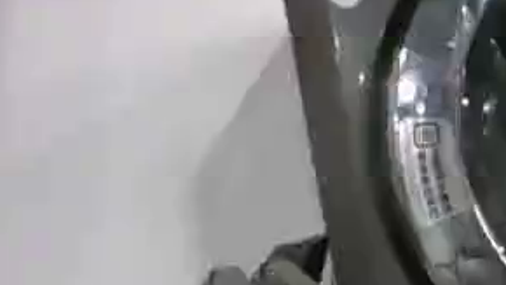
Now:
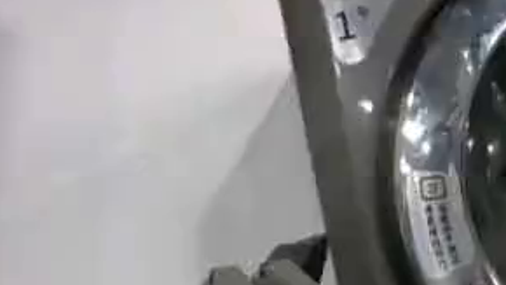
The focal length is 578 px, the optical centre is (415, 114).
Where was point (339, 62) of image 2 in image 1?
[333, 5]
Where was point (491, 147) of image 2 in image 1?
[487, 105]
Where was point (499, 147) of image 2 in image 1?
[496, 105]
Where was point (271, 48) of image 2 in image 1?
[267, 5]
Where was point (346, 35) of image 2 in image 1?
out of view
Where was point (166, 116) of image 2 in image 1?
[159, 70]
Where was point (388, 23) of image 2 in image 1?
out of view
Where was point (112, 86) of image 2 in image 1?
[105, 38]
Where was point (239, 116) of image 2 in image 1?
[234, 73]
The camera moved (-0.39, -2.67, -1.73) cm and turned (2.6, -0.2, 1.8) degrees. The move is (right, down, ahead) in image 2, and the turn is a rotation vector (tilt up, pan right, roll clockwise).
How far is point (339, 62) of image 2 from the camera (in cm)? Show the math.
Match in image 1: (333, 5)
Lens distortion: small
Corrected for the turn = (333, 5) rotated by (-2.6, 0.2, -1.8) degrees = (333, 35)
Disparity in y = 35 - 62 = -27 px
Pixels from centre = 35 - 114 = -79 px
Depth = (focal length * move down - pixels from centre * move ahead) / disparity = (578 * (-2.67) - (-79) * (-1.73)) / (-27) = (-1543.26 - 136.67) / (-27) = -1679.93 / (-27) = 62.2 cm
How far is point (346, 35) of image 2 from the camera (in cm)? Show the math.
Match in image 1: out of view, so can't triangulate
Depth ≈ 62.3 cm
